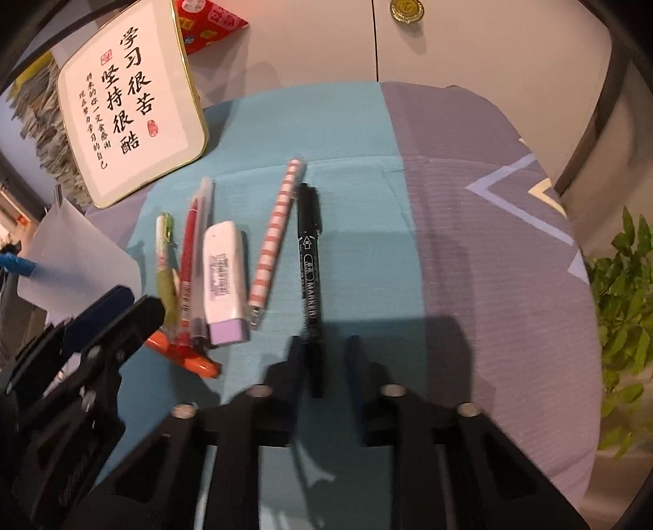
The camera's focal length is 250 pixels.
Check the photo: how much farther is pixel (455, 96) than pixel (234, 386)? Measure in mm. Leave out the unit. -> 105
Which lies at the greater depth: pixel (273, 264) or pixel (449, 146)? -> pixel (449, 146)
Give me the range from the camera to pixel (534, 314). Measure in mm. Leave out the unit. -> 116
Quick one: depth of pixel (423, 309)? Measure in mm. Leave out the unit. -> 131
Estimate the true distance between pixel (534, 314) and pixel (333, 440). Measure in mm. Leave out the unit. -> 141
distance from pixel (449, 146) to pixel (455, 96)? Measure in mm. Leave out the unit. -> 141
